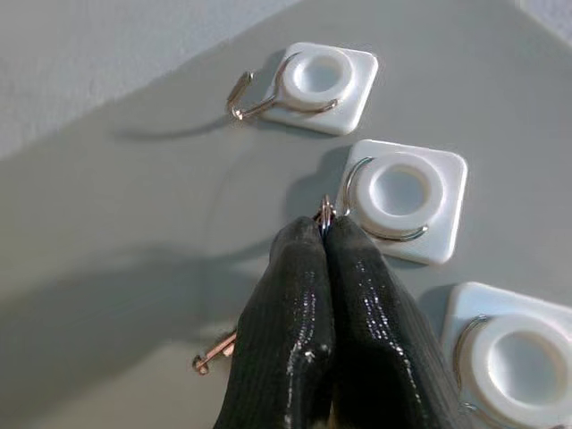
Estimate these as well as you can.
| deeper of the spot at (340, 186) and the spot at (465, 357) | The spot at (340, 186). |
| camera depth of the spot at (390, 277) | 68 mm. |
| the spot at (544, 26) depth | 152 mm. |
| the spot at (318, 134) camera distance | 150 mm. |
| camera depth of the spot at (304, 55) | 158 mm. |
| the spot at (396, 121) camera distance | 145 mm. |
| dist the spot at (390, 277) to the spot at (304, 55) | 121 mm. |
